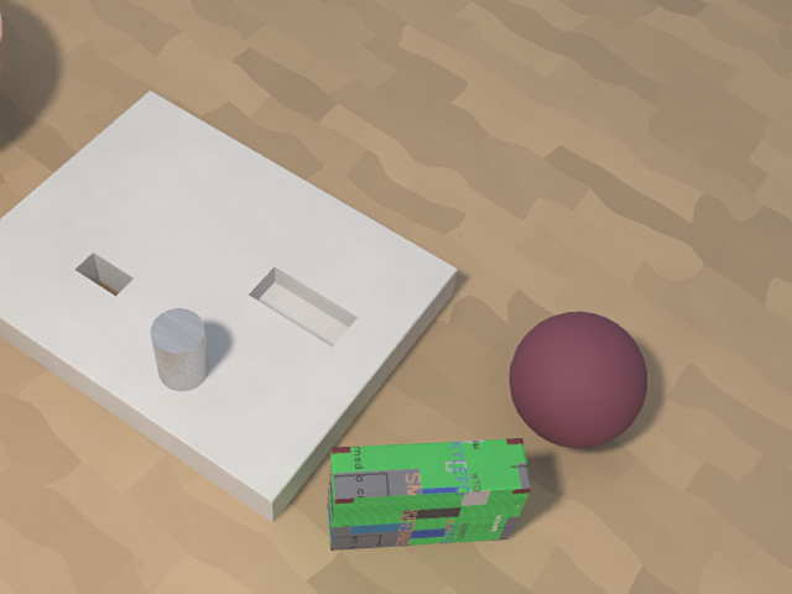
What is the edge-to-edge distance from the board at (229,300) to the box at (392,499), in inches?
0.4 inches
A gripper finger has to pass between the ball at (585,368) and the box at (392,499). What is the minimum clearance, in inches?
0.6 inches
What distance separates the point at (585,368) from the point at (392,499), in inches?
2.8 inches
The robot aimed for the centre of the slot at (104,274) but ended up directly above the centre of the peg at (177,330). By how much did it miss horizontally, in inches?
1.8 inches
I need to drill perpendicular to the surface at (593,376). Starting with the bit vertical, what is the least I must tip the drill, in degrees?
26°
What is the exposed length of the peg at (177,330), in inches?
0.9 inches
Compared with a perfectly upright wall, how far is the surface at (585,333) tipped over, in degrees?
78°
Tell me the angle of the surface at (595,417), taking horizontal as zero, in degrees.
62°
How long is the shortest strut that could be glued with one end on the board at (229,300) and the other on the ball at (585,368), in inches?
1.3 inches
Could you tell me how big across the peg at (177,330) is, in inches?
0.6 inches
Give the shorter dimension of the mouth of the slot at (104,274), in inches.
0.3 inches
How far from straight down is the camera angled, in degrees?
34°
